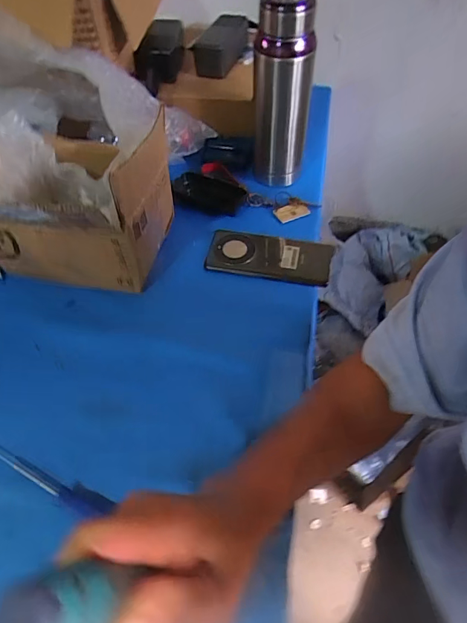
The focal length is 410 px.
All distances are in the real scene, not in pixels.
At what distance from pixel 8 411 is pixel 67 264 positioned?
0.181m

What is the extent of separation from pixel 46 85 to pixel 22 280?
291 millimetres

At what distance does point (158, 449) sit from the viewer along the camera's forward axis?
1.343ft

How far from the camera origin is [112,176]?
0.380 meters

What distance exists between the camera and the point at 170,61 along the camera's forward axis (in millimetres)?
662

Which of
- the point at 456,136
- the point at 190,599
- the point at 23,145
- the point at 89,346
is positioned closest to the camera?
the point at 190,599

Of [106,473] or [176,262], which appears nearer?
[106,473]

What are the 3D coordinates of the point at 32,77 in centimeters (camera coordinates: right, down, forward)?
(-27.8, -32.5, 57.5)

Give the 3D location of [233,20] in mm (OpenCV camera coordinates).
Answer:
(0, -496, 704)

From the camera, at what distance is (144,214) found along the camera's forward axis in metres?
0.497

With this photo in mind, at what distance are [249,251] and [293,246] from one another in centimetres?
6.0

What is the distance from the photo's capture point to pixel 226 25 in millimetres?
701

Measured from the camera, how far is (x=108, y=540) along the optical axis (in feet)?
0.637

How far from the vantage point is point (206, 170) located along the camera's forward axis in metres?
0.643

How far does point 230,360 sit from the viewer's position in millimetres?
472

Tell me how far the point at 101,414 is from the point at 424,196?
976 millimetres

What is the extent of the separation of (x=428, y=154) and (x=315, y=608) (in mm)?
1049

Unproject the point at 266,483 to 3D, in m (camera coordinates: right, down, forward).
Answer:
(0.026, 0.132, 0.309)

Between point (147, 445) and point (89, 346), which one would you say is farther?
point (89, 346)

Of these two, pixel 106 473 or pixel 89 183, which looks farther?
pixel 89 183

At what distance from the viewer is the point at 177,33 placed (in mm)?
767

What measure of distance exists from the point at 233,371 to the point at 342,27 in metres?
0.667

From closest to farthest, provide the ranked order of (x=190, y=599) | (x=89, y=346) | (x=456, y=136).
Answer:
1. (x=190, y=599)
2. (x=89, y=346)
3. (x=456, y=136)
